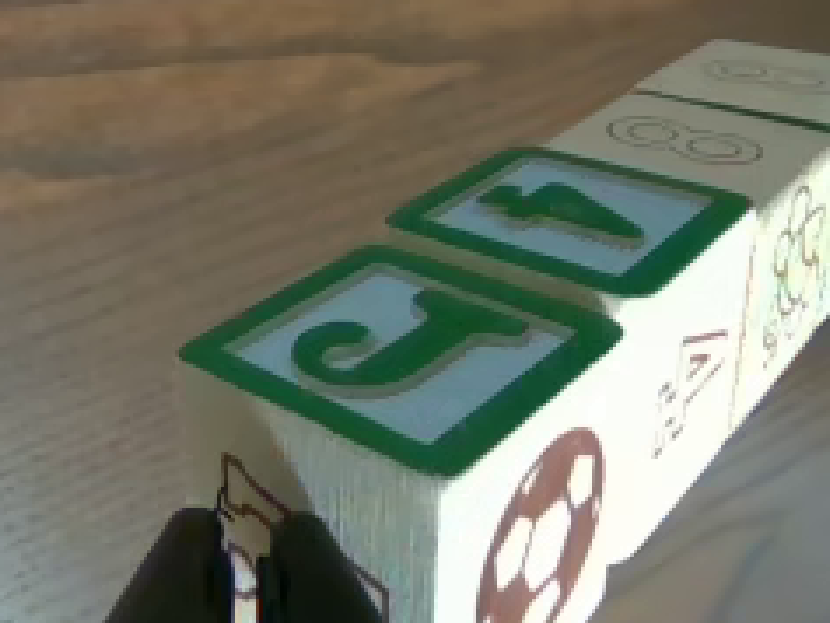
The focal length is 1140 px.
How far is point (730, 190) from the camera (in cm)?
12.1
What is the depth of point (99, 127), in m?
0.226
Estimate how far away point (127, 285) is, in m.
0.233
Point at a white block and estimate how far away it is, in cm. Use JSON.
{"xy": [400, 397], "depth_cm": 9.0}
